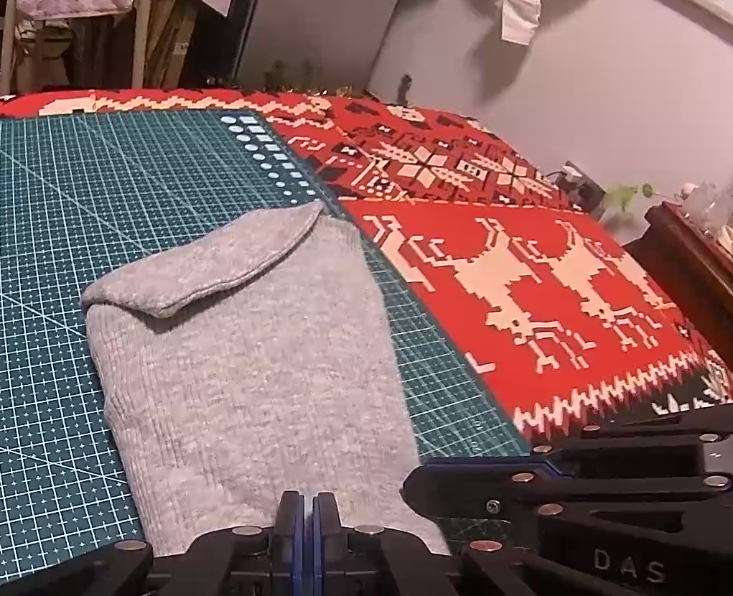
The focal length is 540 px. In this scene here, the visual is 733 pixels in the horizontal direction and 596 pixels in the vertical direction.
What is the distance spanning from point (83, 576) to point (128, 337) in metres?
0.127

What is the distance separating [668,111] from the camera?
110.6 centimetres

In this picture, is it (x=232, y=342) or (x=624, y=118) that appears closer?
(x=232, y=342)

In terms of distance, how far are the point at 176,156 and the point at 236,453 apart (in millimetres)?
266

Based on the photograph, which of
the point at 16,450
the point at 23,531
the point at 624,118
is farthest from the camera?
the point at 624,118

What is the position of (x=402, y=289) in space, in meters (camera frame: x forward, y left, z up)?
(0.319, -0.021, 0.005)

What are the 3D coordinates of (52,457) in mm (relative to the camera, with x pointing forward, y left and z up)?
(165, 115, -56)

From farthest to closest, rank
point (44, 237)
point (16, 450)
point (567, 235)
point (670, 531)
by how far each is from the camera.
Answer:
point (567, 235), point (44, 237), point (16, 450), point (670, 531)

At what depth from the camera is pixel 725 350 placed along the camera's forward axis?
0.733m

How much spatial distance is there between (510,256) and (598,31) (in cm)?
116.7

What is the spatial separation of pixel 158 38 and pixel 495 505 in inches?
64.59

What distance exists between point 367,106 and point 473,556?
1.806 feet

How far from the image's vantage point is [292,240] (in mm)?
246

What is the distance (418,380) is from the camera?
0.266 metres

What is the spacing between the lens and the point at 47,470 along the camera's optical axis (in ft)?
0.526

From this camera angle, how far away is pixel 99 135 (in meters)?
0.352

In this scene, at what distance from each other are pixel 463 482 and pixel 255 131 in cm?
34.9

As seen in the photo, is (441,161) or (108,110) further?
(441,161)

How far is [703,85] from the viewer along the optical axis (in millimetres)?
1022

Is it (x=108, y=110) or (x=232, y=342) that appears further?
(x=108, y=110)

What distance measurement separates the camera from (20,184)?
0.913ft

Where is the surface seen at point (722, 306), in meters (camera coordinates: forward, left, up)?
(0.726, -0.577, 0.010)

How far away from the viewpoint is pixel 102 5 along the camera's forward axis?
35.48 inches
